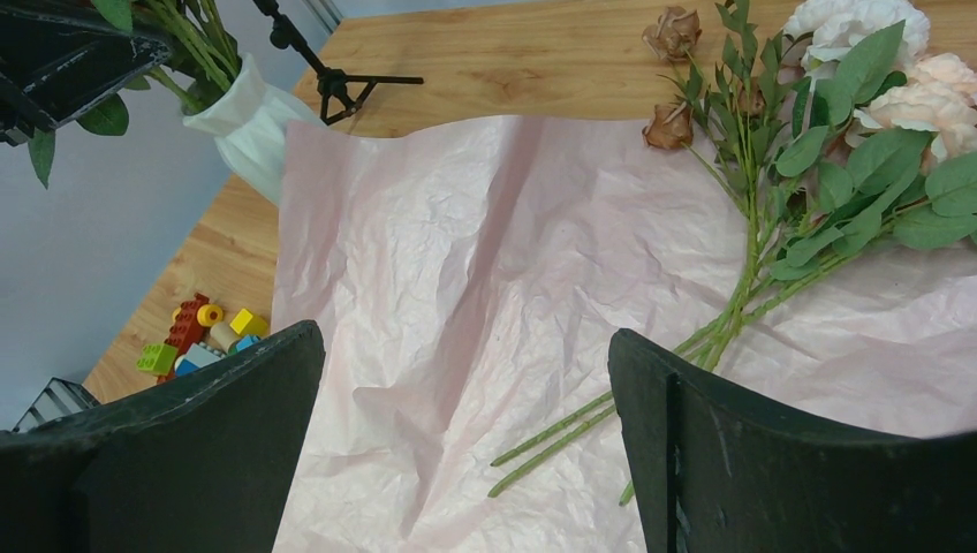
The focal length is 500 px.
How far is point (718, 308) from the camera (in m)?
0.367
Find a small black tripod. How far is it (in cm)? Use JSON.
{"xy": [286, 37], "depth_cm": 58.1}
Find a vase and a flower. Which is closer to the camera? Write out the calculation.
Vase: at (245, 120), depth ≈ 35.8 cm
Flower: at (666, 133), depth ≈ 43.2 cm
Comparison: 35.8 < 43.2
Closer: vase
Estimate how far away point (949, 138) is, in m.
0.306
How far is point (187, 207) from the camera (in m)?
0.778
